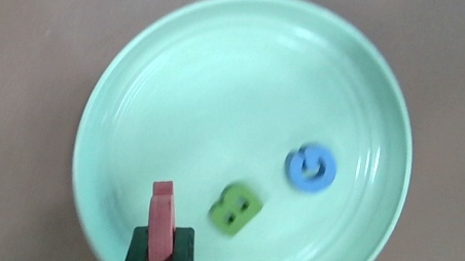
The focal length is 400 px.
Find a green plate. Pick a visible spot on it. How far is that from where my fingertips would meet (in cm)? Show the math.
Where the fingertips would meet: at (163, 249), depth: about 16.4 cm
Green plate: at (239, 79), depth: about 24.3 cm
Forward = object depth - fingertip depth = 24.3 - 16.4 = 7.9 cm
Right of the fingertips: about 4.1 cm
Down from the fingertips: about -7.5 cm
Distance = sqrt(forward^2 + right^2 + down^2) = sqrt(7.9^2 + 4.1^2 + (-7.5)^2) = 11.6 cm
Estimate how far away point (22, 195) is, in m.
0.244
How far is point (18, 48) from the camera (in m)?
0.232
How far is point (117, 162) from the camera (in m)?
0.241
